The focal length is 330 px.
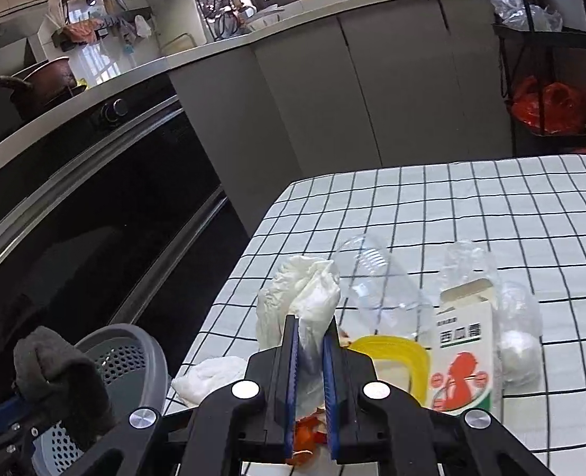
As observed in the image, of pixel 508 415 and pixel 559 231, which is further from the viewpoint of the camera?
pixel 559 231

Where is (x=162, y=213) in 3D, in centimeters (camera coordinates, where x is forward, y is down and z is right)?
(72.9, -5.9, -30.9)

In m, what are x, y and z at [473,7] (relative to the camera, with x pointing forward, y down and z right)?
(0.739, -0.764, 0.570)

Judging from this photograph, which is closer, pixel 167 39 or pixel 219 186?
pixel 219 186

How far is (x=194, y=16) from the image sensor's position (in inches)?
48.87

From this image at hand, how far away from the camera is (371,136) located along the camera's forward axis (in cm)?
119.2

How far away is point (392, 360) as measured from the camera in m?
0.259

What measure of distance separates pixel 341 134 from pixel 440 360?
1142mm

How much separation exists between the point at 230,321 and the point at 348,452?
32.8 cm

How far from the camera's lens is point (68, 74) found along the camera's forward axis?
61.1 centimetres

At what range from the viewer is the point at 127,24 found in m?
1.108

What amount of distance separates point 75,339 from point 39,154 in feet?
1.144

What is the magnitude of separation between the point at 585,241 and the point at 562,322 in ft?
0.406

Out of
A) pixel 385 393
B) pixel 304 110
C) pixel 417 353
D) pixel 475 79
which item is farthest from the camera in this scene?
pixel 304 110

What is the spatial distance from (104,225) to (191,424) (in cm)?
63.7

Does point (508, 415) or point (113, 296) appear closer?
point (508, 415)

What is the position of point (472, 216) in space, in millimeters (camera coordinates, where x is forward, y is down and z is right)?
(363, -29, 223)

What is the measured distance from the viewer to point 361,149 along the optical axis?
4.081 ft

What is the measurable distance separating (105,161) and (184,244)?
29.7cm

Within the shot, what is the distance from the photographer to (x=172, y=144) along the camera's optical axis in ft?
2.506

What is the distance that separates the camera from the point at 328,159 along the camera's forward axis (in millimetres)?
1324

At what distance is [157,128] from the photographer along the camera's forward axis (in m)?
0.718

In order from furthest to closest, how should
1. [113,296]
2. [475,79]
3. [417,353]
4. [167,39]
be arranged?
[167,39] → [475,79] → [113,296] → [417,353]
